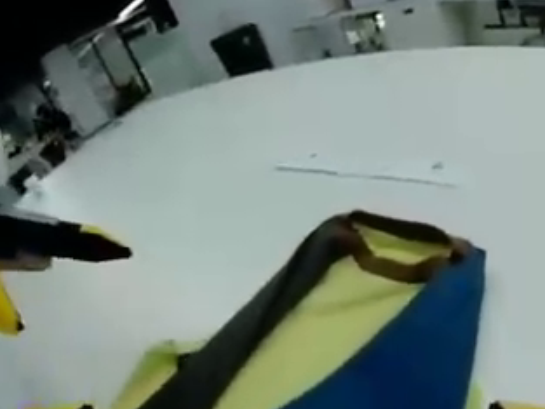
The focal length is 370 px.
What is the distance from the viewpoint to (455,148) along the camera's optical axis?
1.425 ft

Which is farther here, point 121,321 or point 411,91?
point 411,91

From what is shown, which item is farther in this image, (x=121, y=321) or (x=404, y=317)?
(x=121, y=321)

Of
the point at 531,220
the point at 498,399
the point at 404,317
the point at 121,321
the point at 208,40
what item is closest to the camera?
the point at 498,399

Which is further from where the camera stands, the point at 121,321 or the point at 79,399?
the point at 121,321

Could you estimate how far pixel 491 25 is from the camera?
11.464 ft

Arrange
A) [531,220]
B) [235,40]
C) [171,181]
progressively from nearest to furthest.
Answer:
[531,220] → [171,181] → [235,40]

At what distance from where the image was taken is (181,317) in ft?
1.229

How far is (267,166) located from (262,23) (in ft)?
8.791

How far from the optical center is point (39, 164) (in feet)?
15.632

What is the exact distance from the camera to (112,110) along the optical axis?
5.550 metres

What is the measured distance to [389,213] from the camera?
383mm

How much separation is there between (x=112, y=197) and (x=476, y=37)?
2787mm

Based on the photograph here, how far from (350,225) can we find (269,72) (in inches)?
42.22

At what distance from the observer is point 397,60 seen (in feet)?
2.850

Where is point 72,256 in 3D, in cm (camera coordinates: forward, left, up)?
(26.3, 16.1, -3.8)

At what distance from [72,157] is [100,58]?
4421 mm

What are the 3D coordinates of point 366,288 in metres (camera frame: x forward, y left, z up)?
(0.305, -0.081, -0.071)

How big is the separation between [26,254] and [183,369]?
0.536ft

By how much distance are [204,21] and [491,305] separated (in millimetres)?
3468

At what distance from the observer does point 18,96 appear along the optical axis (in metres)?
4.596

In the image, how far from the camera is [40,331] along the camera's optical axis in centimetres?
47.5

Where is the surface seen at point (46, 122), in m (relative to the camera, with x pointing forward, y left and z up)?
(4.931, 3.537, 1.377)
